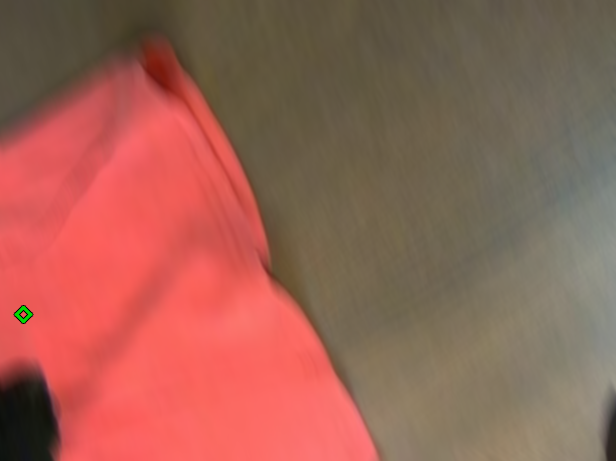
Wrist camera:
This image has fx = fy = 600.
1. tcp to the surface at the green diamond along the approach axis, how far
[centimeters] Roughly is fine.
Estimated 20 centimeters.
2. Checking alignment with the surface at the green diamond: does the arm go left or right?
The surface at the green diamond? left.
